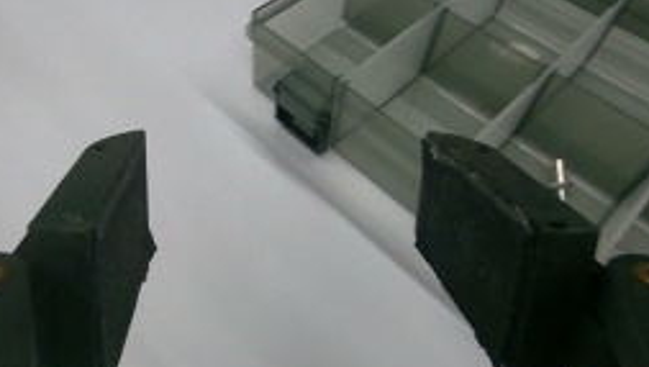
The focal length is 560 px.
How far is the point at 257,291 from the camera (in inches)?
7.84

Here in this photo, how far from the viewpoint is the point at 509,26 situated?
0.945ft

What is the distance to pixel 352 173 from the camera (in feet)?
0.759

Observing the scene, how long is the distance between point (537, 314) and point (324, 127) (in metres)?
0.148

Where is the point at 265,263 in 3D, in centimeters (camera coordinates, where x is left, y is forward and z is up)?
(2.2, 20.5, -2.9)

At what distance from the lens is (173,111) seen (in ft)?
0.780

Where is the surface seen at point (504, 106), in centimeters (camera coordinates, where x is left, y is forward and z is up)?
(-7.3, 24.3, 3.2)

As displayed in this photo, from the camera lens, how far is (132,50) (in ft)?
0.835

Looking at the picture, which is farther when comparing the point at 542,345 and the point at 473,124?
the point at 473,124

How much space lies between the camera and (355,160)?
22.9 centimetres

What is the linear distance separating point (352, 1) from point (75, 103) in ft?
0.450

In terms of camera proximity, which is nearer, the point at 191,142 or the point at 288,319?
the point at 288,319

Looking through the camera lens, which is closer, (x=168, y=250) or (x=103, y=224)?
(x=103, y=224)

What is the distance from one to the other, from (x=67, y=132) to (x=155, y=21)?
78 millimetres

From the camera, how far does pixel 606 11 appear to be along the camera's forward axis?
0.256 metres

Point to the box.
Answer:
(565, 73)

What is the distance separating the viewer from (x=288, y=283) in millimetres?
202

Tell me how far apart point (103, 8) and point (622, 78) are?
0.824 feet
